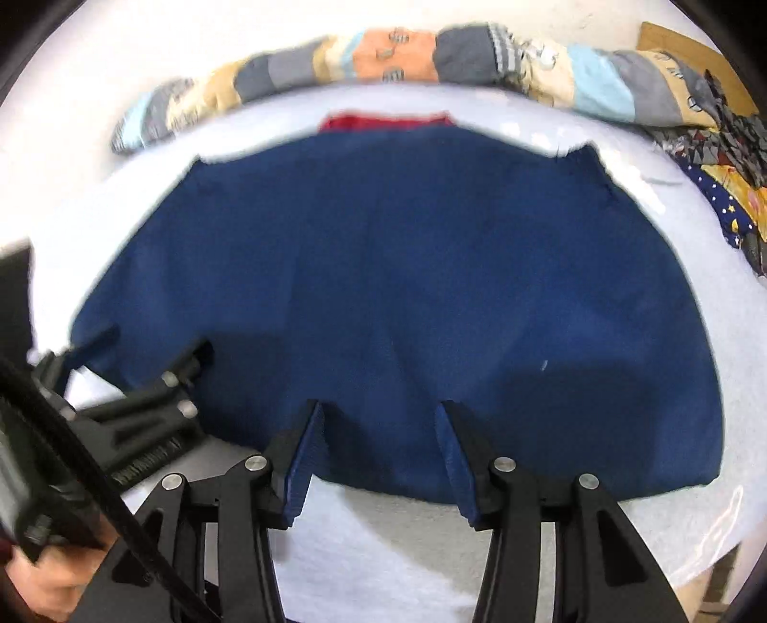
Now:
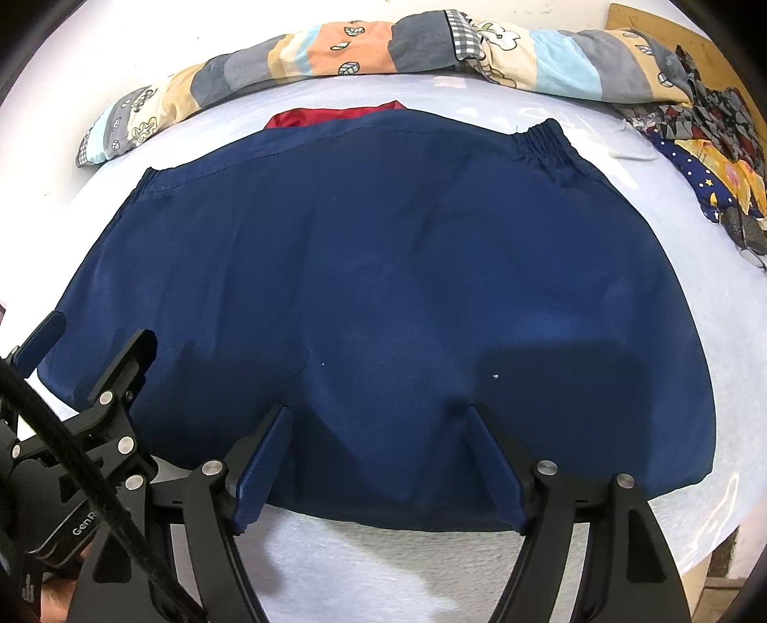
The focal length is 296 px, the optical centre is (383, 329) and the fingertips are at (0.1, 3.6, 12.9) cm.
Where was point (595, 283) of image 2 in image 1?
[627, 298]
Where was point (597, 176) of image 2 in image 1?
[629, 199]
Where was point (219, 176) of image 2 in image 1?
[271, 172]
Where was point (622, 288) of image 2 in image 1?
[650, 304]
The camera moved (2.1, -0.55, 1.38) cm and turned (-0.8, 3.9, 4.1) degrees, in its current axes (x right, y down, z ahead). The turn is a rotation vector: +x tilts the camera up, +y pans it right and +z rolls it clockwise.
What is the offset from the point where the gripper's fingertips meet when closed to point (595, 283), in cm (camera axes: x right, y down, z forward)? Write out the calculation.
Same point in image 1: (627, 298)
Lens distortion: too large to triangulate
Depth by eye ≈ 13.1 cm
Right of the camera ≈ 11.8 cm
Down from the camera ≈ -2.6 cm
From the fingertips = (right, down, depth) − fingertips = (11.8, -2.6, 13.1) − (0.1, 3.6, 12.9) = (11.7, -6.2, 0.2) cm
Would the fingertips close on that exact spot? no
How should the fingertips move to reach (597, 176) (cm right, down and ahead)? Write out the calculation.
Same point in image 1: (629, 199)
Lens distortion: too large to triangulate
Depth by eye ≈ 17.5 cm
Right of the camera ≈ 18.0 cm
Down from the camera ≈ -12.9 cm
From the fingertips = (right, down, depth) − fingertips = (18.0, -12.9, 17.5) − (0.1, 3.6, 12.9) = (17.9, -16.5, 4.6) cm
Would the fingertips close on that exact spot? no
